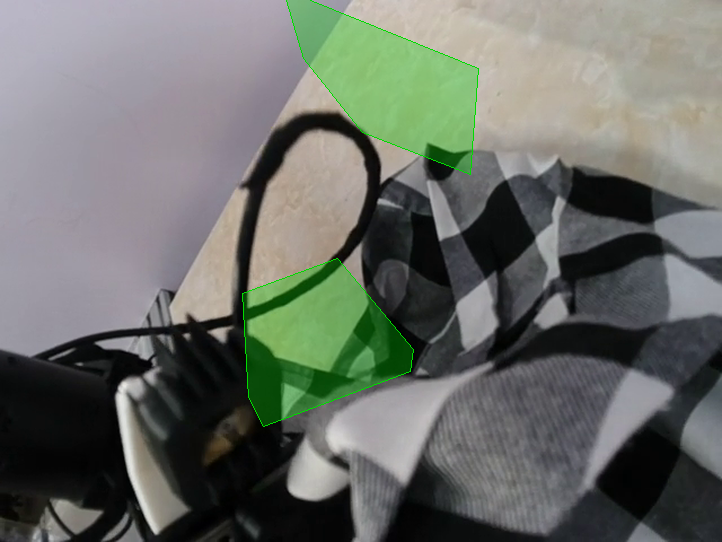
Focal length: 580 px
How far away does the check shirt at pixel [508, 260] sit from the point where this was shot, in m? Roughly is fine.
0.29 metres
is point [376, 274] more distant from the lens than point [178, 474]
Yes
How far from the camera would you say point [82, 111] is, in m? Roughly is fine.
0.57 metres
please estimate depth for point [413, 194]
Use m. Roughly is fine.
0.35 metres
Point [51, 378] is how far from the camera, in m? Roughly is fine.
0.20 metres
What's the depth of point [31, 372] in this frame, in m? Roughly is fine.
0.20 metres
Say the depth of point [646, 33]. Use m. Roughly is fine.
0.29 metres
